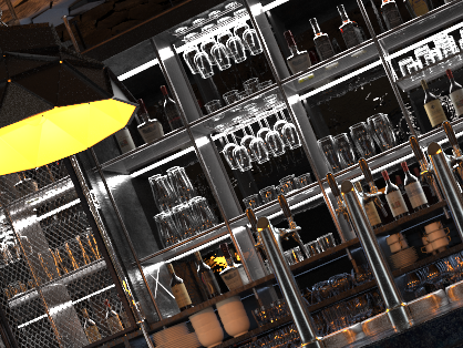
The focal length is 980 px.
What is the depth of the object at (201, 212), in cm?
553.8
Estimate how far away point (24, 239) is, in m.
5.787
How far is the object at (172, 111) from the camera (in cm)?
554.9
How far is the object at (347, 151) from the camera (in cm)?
544.8
